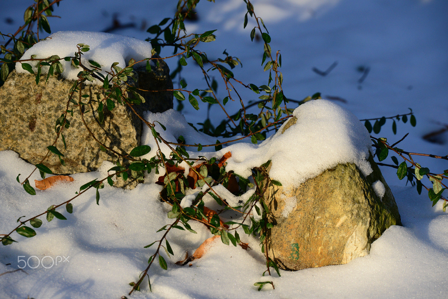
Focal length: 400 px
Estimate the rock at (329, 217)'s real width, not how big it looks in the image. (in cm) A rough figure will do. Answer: 18 cm.
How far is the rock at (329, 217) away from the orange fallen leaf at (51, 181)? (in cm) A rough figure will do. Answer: 37 cm.
